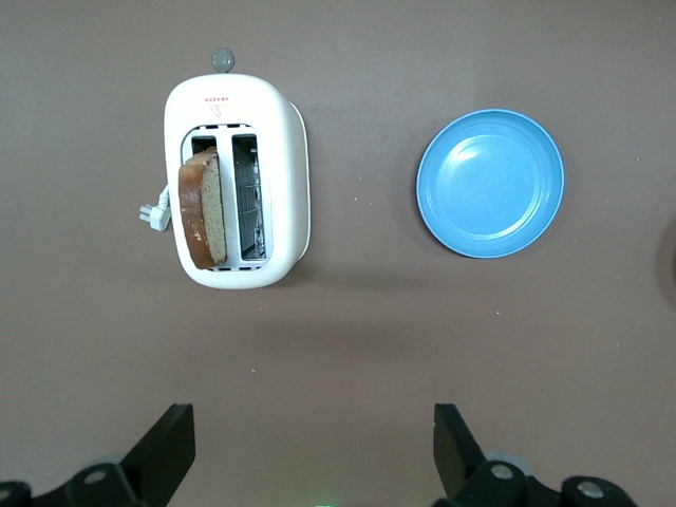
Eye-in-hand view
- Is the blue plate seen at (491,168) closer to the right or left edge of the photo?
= right
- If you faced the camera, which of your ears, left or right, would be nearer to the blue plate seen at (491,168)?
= left
